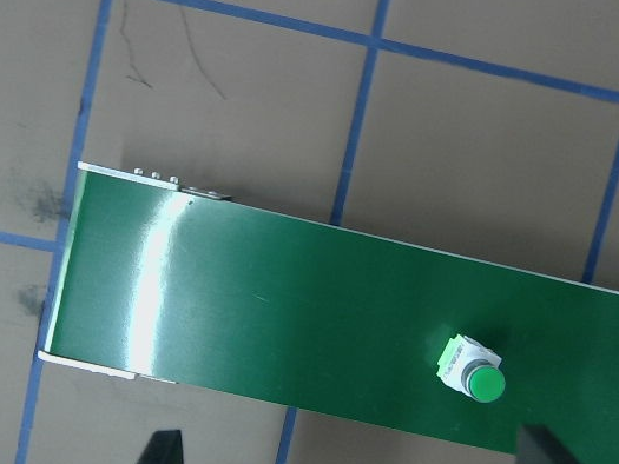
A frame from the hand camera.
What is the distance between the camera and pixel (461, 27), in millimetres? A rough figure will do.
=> Around 489 millimeters
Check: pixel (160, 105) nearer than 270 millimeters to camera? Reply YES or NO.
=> NO
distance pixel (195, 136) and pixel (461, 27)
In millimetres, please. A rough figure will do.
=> Around 257 millimeters
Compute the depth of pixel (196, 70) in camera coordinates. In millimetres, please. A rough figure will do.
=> Around 489 millimeters
